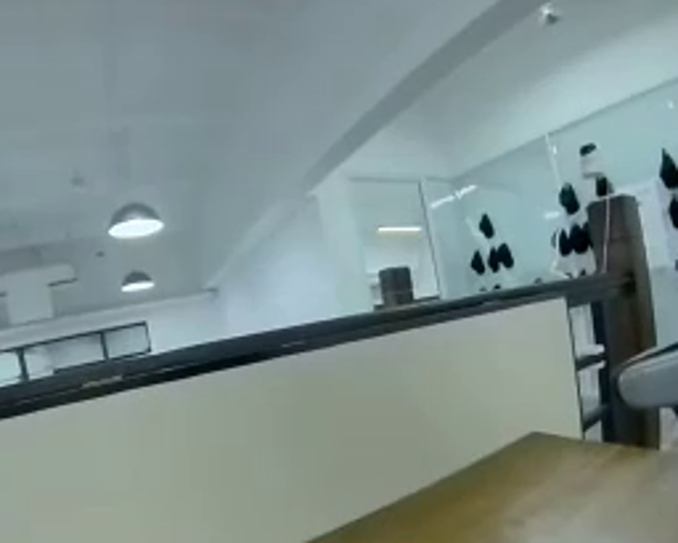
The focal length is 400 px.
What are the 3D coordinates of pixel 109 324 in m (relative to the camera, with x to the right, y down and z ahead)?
(-2.889, 0.573, 4.611)

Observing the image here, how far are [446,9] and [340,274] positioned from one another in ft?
6.563

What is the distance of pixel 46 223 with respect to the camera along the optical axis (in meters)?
3.999

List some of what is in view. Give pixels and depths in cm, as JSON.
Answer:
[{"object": "beige partition", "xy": [99, 480], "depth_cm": 34.5}]

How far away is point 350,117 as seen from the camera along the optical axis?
7.989 ft

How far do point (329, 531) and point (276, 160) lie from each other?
10.640 feet

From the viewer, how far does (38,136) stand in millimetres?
2945

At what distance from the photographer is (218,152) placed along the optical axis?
4135mm

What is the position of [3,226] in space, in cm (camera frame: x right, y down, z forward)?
(-366.8, -66.7, 374.0)

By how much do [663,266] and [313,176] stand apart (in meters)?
2.647

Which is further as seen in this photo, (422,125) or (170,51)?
(422,125)

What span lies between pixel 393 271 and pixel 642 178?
79.46 inches

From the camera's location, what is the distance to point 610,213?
3.888 feet

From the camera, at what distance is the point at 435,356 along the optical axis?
590mm

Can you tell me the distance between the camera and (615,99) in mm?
2607

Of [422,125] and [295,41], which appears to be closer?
[295,41]

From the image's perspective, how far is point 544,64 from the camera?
3025 millimetres

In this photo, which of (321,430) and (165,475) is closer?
(165,475)
